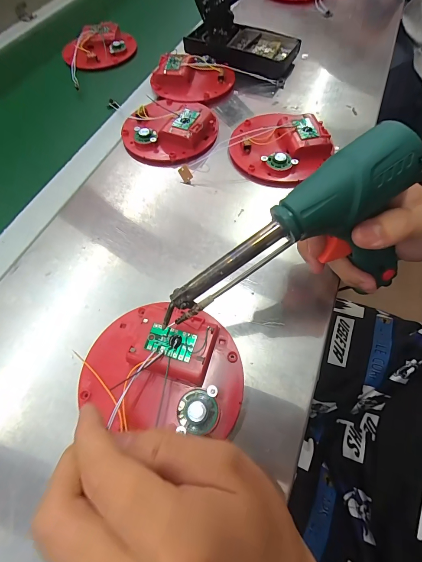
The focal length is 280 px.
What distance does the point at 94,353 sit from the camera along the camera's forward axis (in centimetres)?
21.7

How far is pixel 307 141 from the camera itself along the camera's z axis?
0.32 meters

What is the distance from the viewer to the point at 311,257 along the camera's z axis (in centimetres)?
21.3

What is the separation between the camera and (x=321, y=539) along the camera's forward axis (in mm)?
258

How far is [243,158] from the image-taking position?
33.0 cm

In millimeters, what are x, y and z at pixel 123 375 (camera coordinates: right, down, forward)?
(-65, 71, 208)

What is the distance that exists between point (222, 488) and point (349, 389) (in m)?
0.26

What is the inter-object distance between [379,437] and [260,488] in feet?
0.69

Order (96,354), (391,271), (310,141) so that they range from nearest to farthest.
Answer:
1. (96,354)
2. (391,271)
3. (310,141)

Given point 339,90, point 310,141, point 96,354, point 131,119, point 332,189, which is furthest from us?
point 339,90

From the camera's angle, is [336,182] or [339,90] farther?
[339,90]

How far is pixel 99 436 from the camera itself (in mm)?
130

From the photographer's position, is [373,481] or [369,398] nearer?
[373,481]

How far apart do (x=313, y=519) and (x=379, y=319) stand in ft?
0.76

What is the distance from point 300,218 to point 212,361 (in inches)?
4.97

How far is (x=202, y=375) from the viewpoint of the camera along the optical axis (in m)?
0.20

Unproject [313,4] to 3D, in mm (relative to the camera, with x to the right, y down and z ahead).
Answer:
(207, -558, 566)

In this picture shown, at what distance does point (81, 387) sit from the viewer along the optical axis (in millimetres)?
209

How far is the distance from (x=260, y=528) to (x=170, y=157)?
338 millimetres

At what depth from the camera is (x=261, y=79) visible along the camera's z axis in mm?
415

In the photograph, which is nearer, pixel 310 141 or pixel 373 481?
pixel 373 481

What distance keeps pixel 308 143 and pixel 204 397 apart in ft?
0.95

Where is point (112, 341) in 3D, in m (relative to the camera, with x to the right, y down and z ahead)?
(-0.079, 0.049, 0.225)
